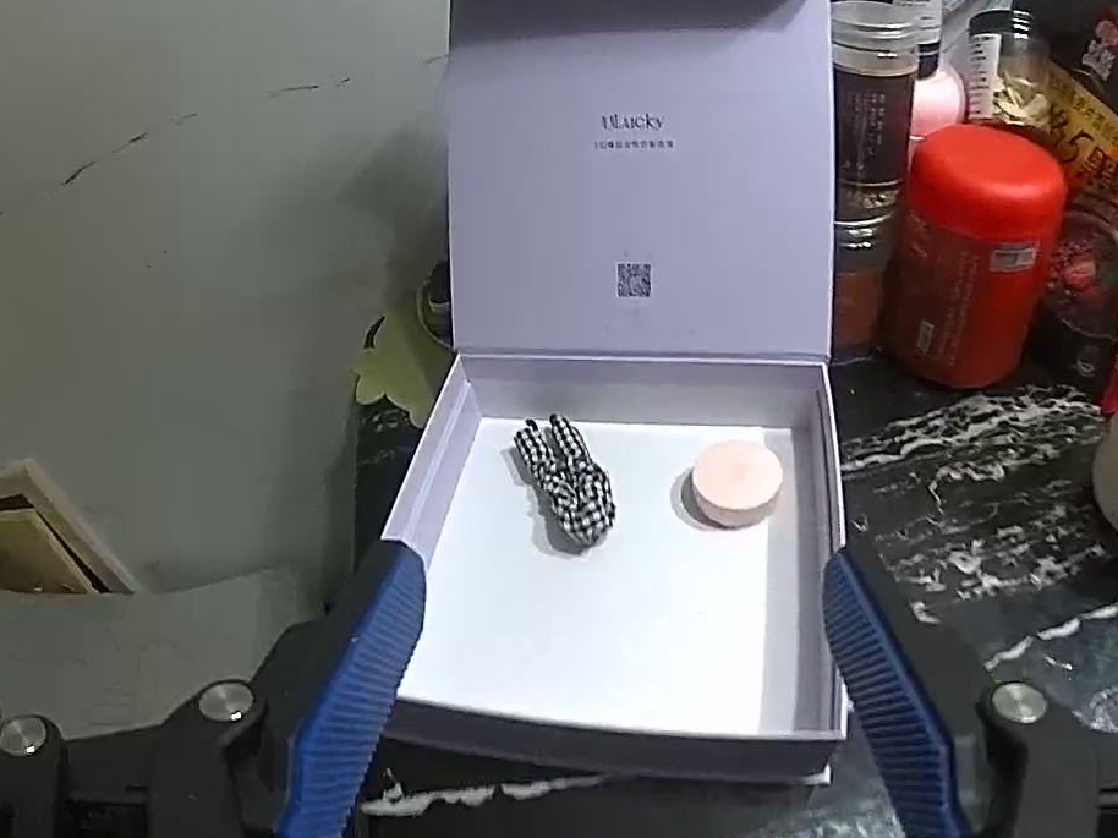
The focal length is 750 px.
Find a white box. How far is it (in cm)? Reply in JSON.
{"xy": [640, 92], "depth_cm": 40.6}
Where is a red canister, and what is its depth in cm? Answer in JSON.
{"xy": [987, 196], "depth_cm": 38.4}
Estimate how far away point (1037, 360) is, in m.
0.480
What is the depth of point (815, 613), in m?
0.361
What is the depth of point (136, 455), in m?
0.645
